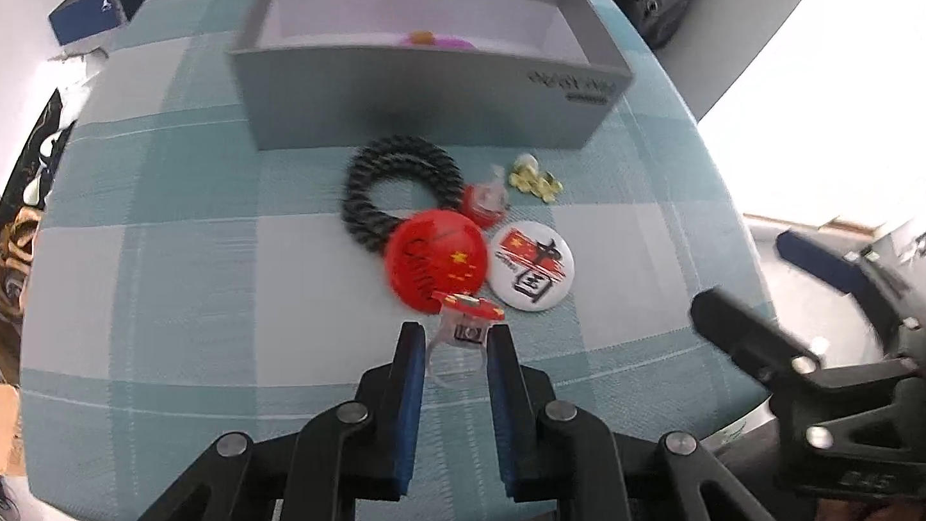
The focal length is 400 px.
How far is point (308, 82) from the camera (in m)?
0.143
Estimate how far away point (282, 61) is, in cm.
13.0
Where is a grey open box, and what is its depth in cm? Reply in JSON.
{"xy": [428, 93], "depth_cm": 16.1}
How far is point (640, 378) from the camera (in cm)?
16.4
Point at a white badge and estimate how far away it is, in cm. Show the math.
Position in the image: (534, 270)
Edge pixels: (531, 221), (531, 312)
Span in the image = 312 - 221 = 91 px
Physical span ≈ 4.2 cm
Distance from the camera = focal length · physical span / span in the image = 400 · 4.2 / 91 = 18.5 cm
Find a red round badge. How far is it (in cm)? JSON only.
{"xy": [438, 263], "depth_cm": 15.4}
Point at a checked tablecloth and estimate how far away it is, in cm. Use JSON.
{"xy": [198, 254], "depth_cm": 14.7}
